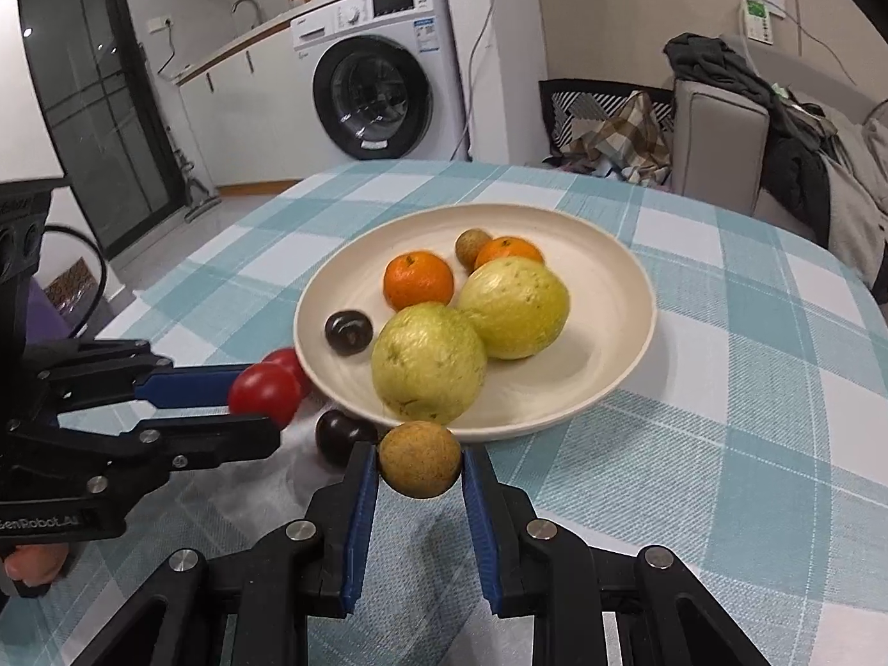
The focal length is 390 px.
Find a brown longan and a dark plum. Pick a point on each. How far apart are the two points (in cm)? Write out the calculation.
Brown longan: at (420, 459), depth: about 11.1 cm
Dark plum: at (347, 332), depth: about 20.2 cm
Gap across the image: about 5.7 cm
Depth gap = 20.2 - 11.1 = 9.1 cm
Straight-line distance = sqrt(gap across the image^2 + depth gap^2) = sqrt(5.7^2 + 9.1^2) = 10.7 cm
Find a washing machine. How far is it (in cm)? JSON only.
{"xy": [386, 85], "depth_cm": 117.2}
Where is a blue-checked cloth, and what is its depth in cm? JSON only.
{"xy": [720, 443], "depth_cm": 13.5}
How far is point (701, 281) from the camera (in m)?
0.210
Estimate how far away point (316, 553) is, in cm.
7.1
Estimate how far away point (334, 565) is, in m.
0.068
